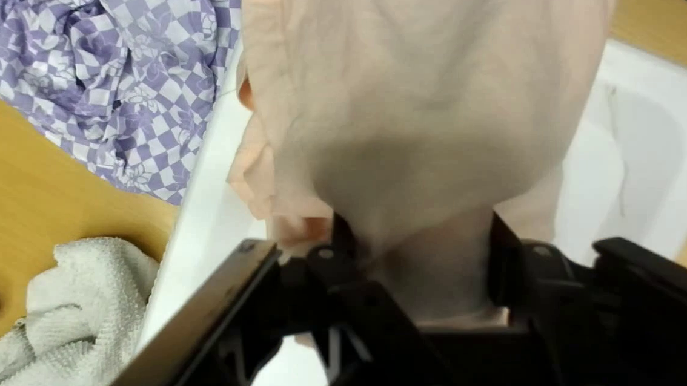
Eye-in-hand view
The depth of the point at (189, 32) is 333mm.
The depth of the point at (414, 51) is 143mm.
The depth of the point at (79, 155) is 410mm.
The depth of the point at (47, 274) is 413mm.
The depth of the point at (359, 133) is 147mm.
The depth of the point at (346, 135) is 148mm.
